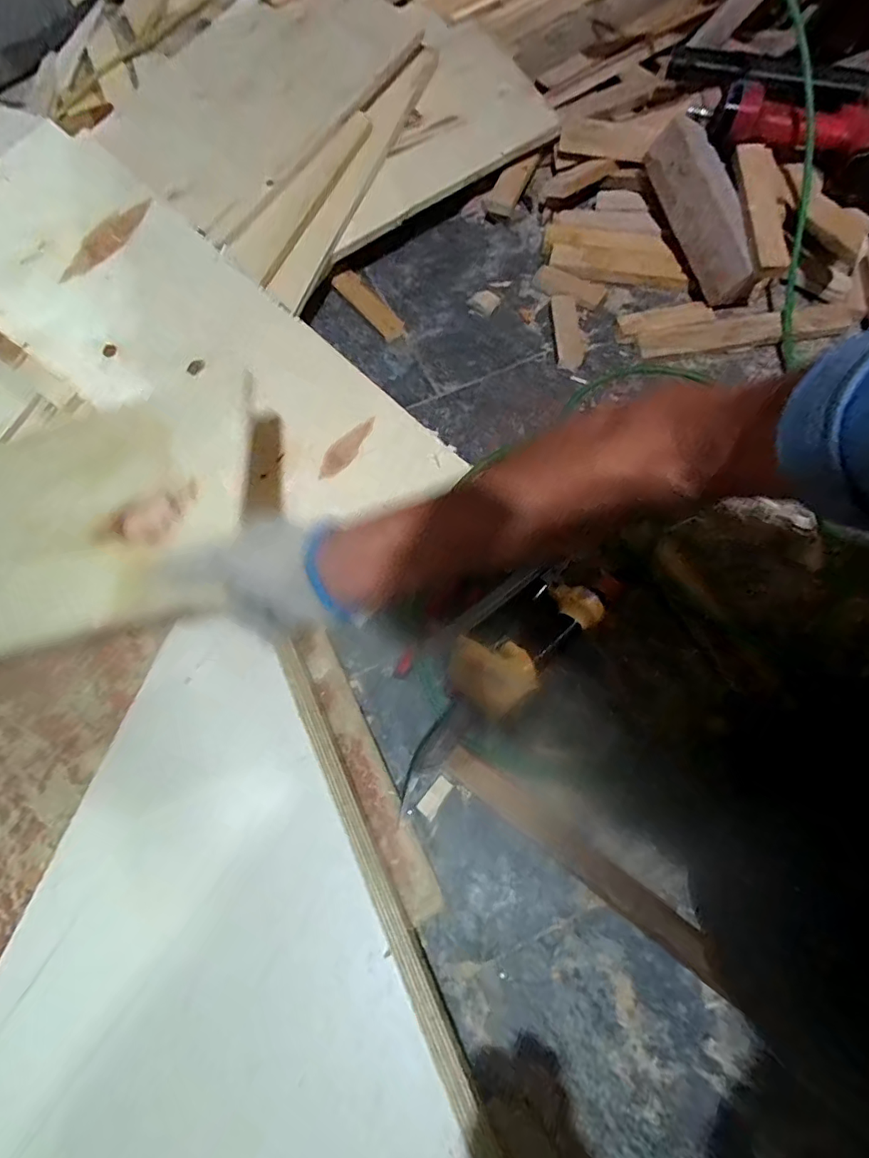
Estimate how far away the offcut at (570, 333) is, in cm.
72.8
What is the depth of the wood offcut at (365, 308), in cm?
75.1
